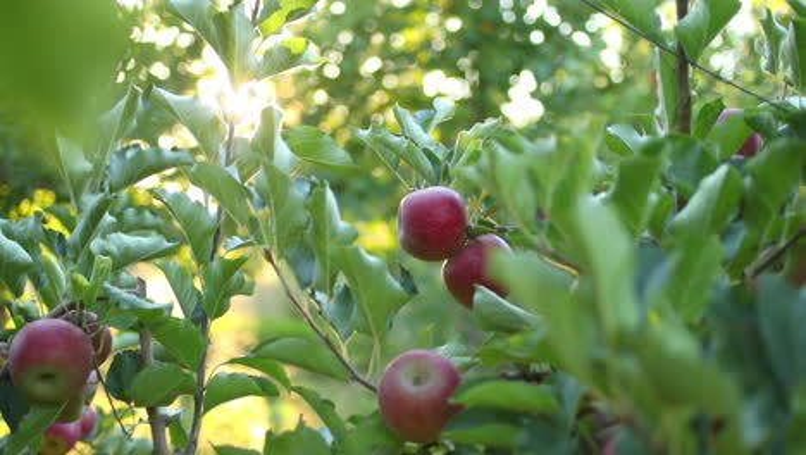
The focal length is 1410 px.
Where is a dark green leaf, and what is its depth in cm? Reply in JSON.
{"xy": [142, 164], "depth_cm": 138.0}
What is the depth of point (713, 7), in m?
1.160
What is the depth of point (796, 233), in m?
1.012
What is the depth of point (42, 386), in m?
1.277
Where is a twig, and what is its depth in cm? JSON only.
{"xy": [316, 326], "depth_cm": 119.2}
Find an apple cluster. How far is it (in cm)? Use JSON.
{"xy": [448, 240], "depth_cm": 121.6}
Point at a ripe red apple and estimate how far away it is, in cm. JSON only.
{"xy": [419, 395], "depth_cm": 103.3}
